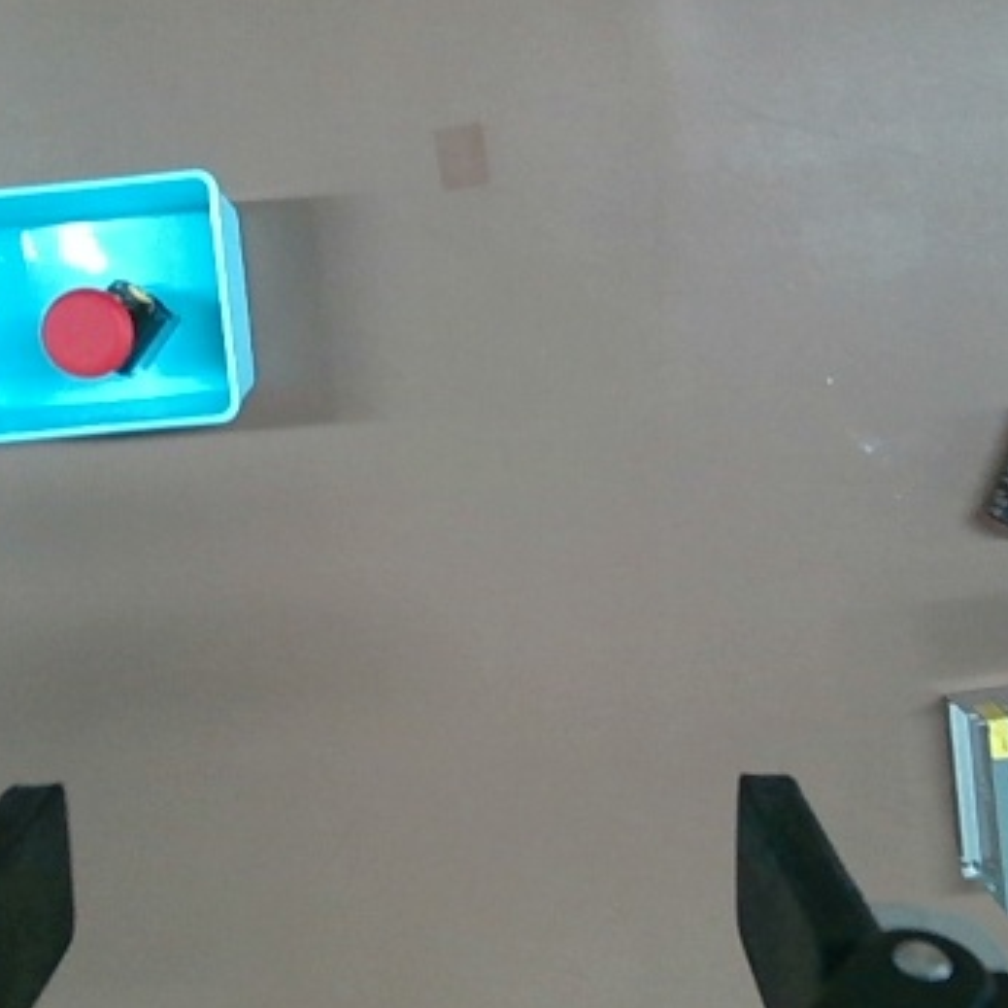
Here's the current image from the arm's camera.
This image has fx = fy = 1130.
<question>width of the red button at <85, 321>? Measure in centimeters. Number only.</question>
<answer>4.0</answer>
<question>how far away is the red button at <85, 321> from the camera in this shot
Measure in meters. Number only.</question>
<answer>0.472</answer>
